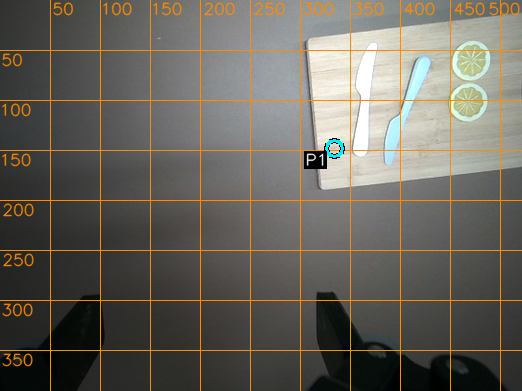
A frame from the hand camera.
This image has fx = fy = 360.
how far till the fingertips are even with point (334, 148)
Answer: Point (334, 148): 413mm.
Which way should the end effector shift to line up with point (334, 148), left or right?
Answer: Right, I think.
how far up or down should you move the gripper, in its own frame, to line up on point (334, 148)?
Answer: A correction of 43mm up.
